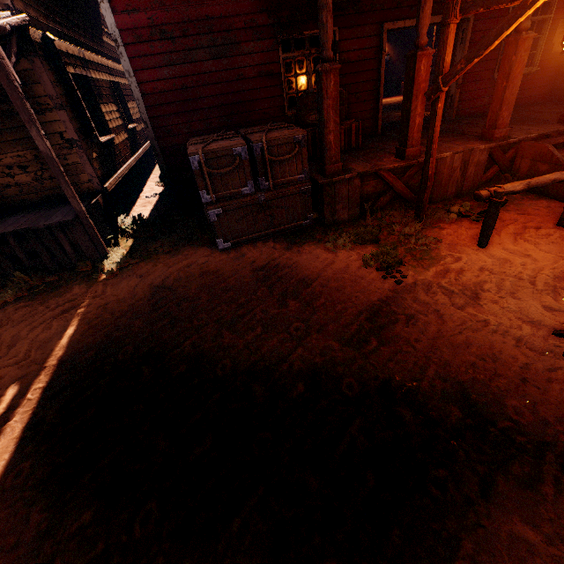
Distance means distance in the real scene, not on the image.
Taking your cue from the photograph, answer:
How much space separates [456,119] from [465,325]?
7617 mm

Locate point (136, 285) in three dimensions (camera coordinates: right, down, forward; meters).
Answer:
(-2.54, 0.07, 4.91)

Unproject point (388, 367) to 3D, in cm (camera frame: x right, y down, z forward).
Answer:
(110, 89, 293)

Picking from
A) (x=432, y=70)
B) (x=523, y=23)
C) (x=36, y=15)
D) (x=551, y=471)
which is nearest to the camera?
(x=551, y=471)

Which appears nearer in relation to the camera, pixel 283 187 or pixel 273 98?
pixel 283 187

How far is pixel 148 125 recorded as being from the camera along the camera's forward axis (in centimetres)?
643

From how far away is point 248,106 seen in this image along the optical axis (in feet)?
22.1

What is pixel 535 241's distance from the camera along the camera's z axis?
4.41 meters

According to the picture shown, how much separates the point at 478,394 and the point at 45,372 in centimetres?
485

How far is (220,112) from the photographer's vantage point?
6.67 meters

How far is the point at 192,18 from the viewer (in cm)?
569

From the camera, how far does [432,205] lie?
593cm

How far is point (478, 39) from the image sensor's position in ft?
23.7

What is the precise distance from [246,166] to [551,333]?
478 centimetres

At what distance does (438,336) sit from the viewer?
3.17 metres

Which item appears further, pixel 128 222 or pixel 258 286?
pixel 128 222

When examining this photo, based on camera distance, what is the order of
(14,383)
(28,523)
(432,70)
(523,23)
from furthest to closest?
(432,70)
(523,23)
(14,383)
(28,523)

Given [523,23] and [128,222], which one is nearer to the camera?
[523,23]

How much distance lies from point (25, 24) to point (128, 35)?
5.34 feet

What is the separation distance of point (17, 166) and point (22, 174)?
186mm

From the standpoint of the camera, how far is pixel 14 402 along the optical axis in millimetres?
3195

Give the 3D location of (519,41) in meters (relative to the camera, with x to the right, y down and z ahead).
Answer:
(4.11, -4.16, 4.88)

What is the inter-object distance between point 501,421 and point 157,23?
8.30 m
